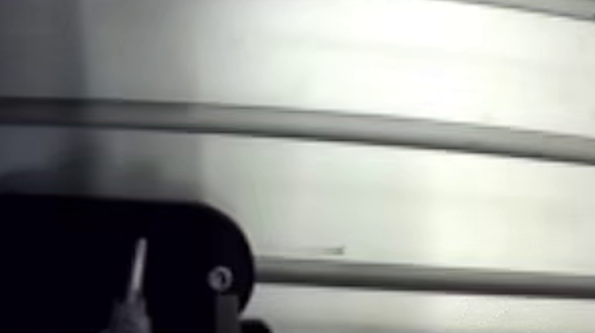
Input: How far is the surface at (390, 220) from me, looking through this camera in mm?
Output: about 259 mm
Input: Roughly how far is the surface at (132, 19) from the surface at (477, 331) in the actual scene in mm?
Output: about 161 mm
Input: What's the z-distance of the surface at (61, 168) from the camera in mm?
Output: about 246 mm
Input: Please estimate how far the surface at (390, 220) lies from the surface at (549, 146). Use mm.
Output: about 63 mm
